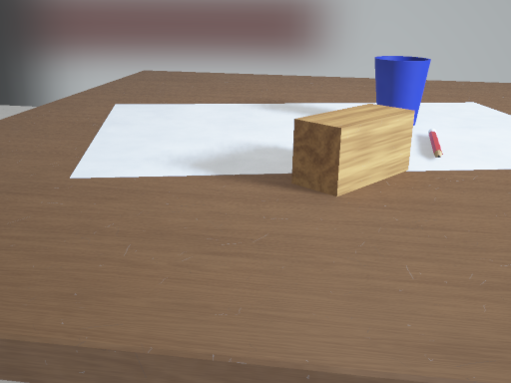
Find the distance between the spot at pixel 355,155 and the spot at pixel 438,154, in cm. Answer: 16 cm
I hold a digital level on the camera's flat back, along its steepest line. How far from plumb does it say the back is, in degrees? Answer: 19 degrees
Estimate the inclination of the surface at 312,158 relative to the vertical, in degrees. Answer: 0 degrees
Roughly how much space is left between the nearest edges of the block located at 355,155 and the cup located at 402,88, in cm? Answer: 18 cm
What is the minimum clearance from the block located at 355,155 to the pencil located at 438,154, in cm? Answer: 5 cm
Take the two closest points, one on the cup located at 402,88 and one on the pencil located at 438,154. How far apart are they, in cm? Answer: 5 cm
